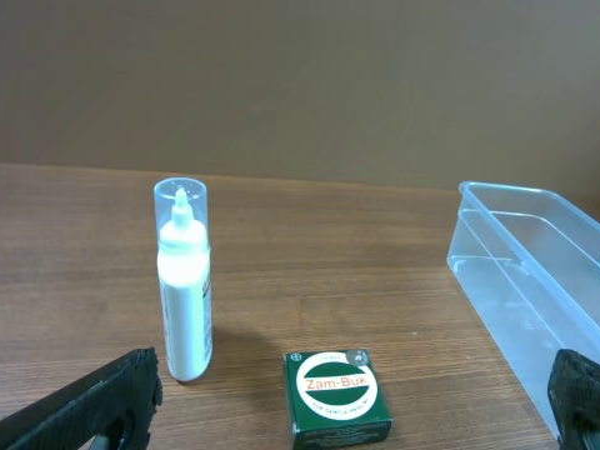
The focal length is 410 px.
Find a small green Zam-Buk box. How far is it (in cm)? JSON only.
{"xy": [340, 418], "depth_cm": 25.6}
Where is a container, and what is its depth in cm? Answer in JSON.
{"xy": [521, 293], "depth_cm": 33.8}
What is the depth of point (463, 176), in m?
0.69
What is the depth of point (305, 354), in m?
0.29
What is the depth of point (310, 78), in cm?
54.7
